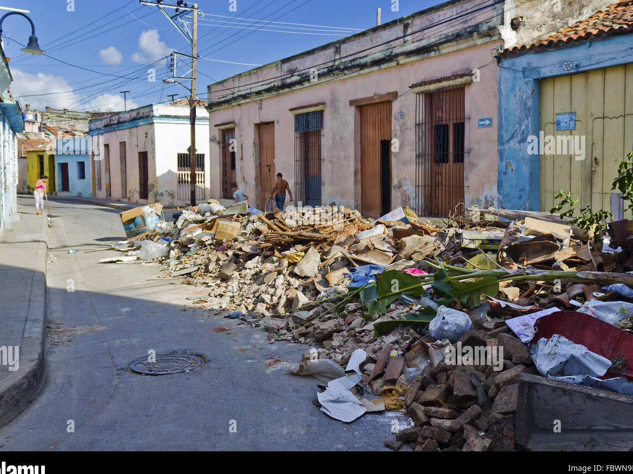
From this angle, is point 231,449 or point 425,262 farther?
point 425,262

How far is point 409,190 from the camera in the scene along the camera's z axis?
13.3 m

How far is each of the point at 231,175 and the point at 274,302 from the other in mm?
14922

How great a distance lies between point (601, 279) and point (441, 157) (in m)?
7.79

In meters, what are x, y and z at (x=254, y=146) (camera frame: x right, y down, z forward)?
(-2.22, -3.24, 19.89)

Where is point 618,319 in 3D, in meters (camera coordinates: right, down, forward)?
(2.46, 0.67, 4.52)

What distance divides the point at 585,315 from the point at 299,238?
19.7ft

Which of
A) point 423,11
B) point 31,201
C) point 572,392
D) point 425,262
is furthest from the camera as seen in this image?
point 31,201

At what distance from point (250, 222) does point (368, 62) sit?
5.31 metres

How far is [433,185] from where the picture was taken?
12824mm

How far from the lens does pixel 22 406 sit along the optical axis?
4.43m

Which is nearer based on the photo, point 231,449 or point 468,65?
point 231,449

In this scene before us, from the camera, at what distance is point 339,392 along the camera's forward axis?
4.51 metres

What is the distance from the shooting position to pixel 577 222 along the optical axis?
6536 millimetres

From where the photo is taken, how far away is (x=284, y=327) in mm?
6674

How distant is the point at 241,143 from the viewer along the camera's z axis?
20.8 m

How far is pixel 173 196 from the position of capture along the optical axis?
2885cm

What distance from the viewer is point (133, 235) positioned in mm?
14539

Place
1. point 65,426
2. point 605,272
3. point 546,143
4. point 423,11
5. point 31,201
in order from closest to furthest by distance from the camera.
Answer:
point 65,426 → point 605,272 → point 546,143 → point 423,11 → point 31,201

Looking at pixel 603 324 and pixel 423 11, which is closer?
pixel 603 324

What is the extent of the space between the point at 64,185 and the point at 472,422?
4371cm

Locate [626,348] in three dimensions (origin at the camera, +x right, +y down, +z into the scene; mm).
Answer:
(2209, 796, 3964)
